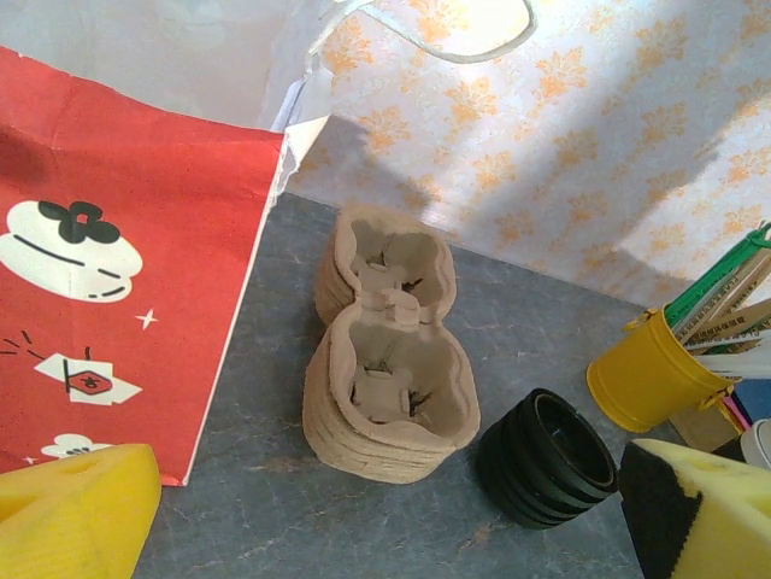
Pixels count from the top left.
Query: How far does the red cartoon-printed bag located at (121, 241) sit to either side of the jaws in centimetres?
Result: 8.4 left
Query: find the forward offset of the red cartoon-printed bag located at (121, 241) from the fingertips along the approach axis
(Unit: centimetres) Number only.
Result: 7.0
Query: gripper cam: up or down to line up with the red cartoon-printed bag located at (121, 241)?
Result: up
